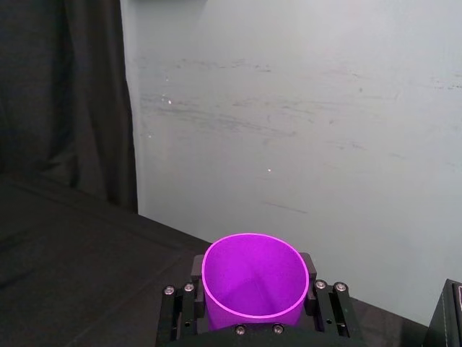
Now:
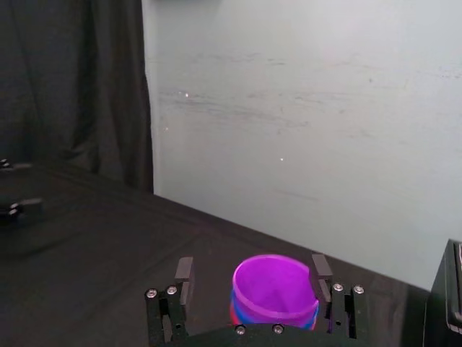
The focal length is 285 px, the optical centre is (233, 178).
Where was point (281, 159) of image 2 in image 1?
[269, 170]
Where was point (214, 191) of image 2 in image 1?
[200, 201]
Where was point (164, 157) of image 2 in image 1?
[148, 165]
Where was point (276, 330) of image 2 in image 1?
on the gripper
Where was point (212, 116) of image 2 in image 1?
[197, 124]
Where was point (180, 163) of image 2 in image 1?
[164, 172]
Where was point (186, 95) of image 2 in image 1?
[169, 101]
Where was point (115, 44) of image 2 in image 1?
[93, 48]
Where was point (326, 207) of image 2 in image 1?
[316, 220]
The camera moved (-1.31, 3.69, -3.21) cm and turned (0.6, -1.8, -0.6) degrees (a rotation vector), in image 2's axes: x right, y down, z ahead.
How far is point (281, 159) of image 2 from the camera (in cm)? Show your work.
Match in image 1: (269, 170)
Lens distortion: small
Without the rotation = (269, 170) rotated by (-0.6, 1.8, 0.6) degrees = (278, 173)
Disparity in y = 173 - 159 = 14 px
Pixels from centre = 173 - 178 = -5 px
Depth = (focal length * move down - pixels from centre * move ahead) / disparity = (285 * 3.69 - (-5) * (-3.21)) / 14 = (1051.65 - 16.05) / 14 = 1035.6 / 14 = 74.0 cm
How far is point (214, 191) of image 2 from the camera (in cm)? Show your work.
Match in image 1: (200, 201)
Lens distortion: small
Without the rotation = (200, 201) rotated by (-0.6, 1.8, 0.6) degrees = (209, 204)
Disparity in y = 204 - 191 = 13 px
Pixels from centre = 204 - 178 = 26 px
Depth = (focal length * move down - pixels from centre * move ahead) / disparity = (285 * 3.69 - 26 * (-3.21)) / 13 = (1051.65 - (-83.46)) / 13 = 1135.11 / 13 = 87.3 cm
